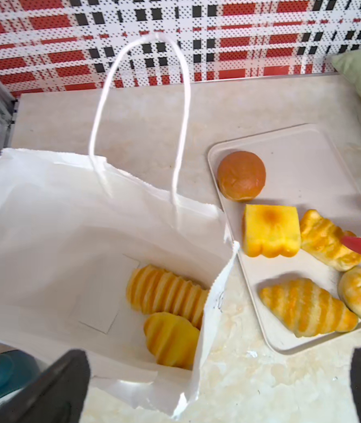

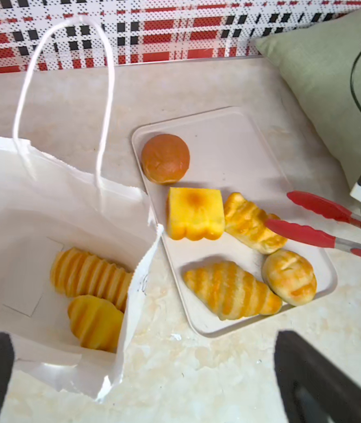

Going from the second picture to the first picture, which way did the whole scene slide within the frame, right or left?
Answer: right
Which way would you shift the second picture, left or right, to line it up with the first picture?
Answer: right
